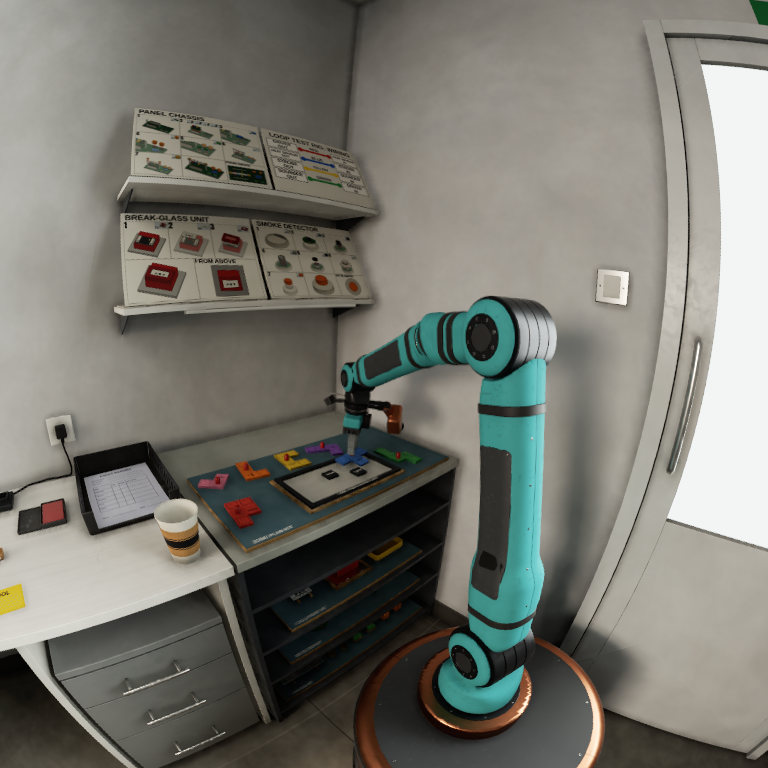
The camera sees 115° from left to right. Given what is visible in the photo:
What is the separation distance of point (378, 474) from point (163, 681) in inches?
30.68

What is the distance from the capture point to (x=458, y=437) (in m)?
1.221

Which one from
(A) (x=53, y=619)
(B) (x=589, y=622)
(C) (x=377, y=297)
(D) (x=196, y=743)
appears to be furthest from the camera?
(C) (x=377, y=297)

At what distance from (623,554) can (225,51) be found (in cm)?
200.8

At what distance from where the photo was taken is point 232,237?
1045mm

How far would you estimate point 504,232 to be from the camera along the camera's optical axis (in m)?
0.995

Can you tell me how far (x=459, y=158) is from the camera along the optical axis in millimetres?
1042

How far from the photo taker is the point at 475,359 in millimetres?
546

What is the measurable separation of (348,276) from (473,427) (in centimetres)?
68.0

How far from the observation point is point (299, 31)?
1.038 m

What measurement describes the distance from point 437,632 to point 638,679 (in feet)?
2.401

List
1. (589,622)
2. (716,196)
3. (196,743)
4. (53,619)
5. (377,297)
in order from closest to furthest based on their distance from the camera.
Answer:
(53,619)
(716,196)
(196,743)
(589,622)
(377,297)

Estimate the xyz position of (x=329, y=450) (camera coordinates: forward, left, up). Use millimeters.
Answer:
(1194, 173, -211)

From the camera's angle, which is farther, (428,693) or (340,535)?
(340,535)

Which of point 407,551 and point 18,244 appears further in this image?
point 407,551

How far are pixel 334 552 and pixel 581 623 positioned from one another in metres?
0.789

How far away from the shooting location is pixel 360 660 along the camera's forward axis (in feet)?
3.603

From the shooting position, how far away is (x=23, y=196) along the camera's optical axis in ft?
2.021

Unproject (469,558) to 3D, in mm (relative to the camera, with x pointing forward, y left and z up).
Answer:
(1252, -307, -626)

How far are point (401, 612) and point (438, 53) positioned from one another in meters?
2.106

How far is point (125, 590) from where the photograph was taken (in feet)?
1.722

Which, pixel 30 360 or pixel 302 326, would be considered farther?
pixel 302 326

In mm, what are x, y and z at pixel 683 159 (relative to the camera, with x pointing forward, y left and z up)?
(569, -676, 507)
